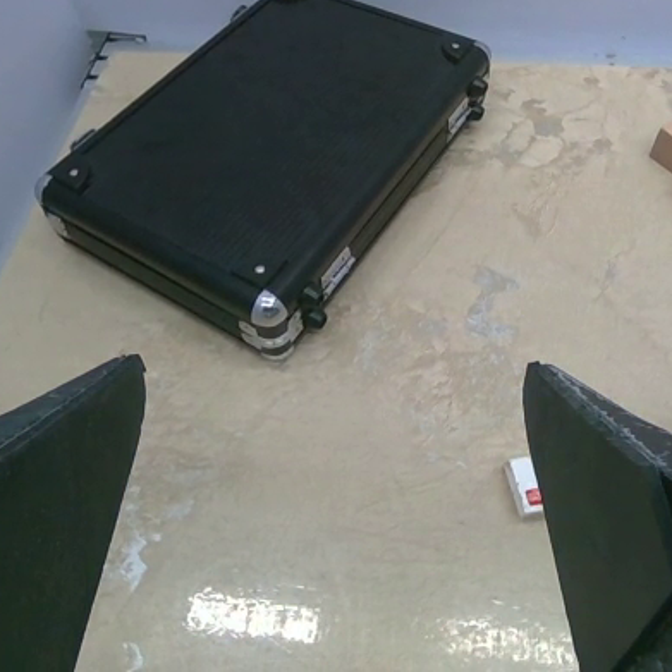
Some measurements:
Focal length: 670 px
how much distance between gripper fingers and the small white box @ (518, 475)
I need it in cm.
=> 25.0
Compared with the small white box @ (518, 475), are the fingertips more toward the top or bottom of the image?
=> top
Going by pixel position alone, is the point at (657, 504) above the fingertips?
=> no
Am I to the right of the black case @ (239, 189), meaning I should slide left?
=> yes
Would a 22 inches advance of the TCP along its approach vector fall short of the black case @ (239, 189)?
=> no
